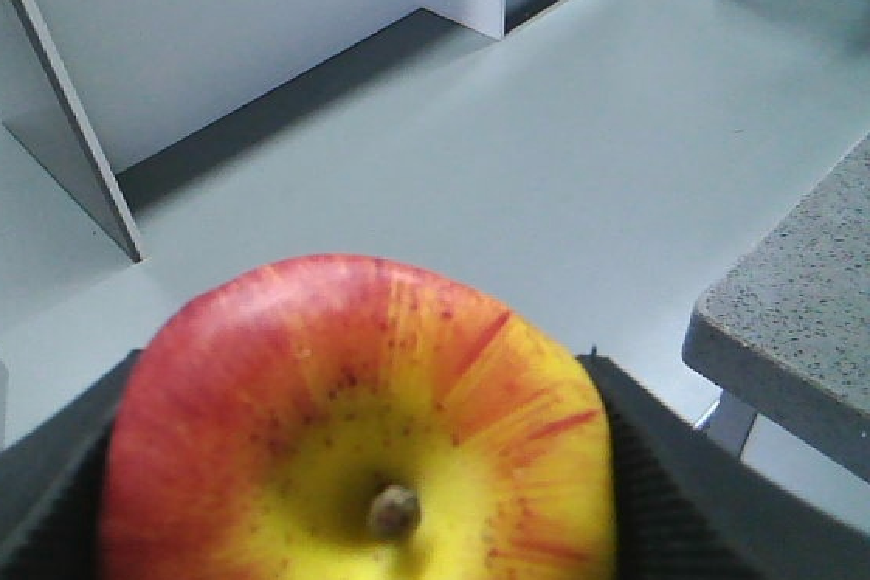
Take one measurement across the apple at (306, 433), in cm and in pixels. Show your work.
Real size: about 5.8 cm
Opposite edges: (112, 433), (608, 433)
Size in pixels = 608 - 112 = 496 px
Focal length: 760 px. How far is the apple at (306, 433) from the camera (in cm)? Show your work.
Distance = focal length * real size / size in pixels = 760 * 5.8 / 496 = 8.9 cm
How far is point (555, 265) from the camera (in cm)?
152.3
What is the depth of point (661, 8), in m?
2.197
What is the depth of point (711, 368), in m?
0.371
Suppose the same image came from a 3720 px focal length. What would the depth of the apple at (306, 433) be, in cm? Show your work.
Distance = focal length * real size / size in pixels = 3720 * 5.8 / 496 = 43.5 cm
